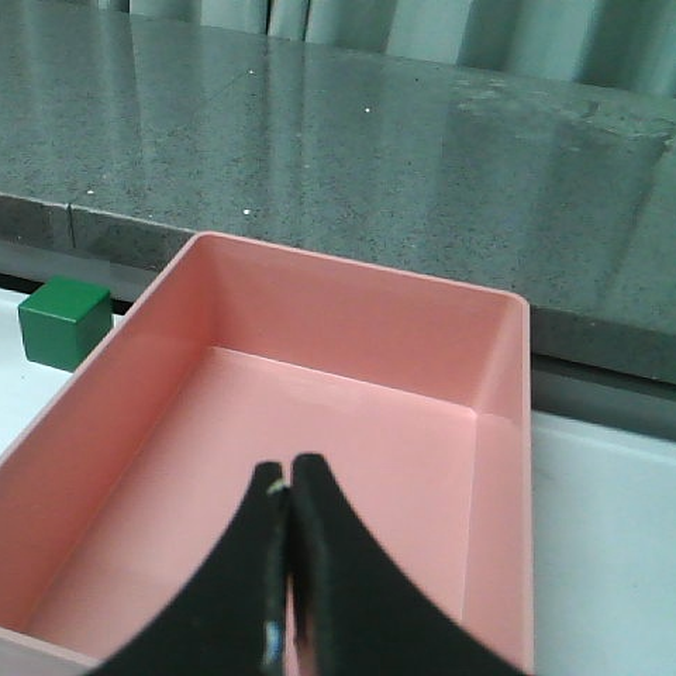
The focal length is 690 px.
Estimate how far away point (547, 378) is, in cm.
50.8
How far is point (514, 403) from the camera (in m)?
0.397
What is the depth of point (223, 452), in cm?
45.0
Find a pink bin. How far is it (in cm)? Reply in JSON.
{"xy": [259, 351], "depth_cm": 53.4}
